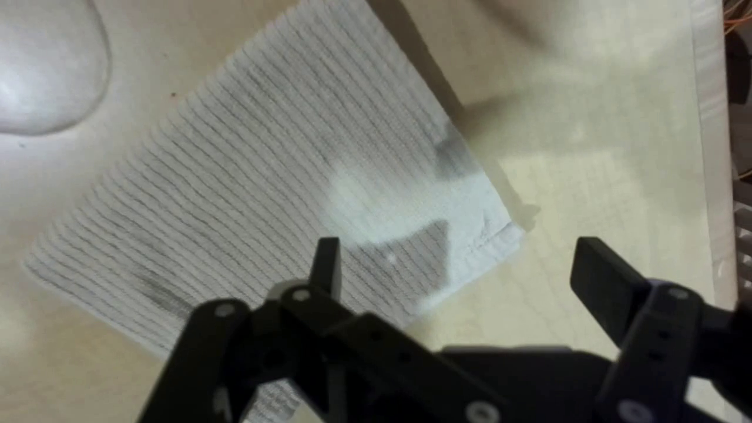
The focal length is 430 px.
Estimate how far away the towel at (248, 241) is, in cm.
24.5
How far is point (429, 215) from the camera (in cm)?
24.8
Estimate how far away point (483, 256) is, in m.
0.27
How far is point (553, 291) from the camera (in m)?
0.29
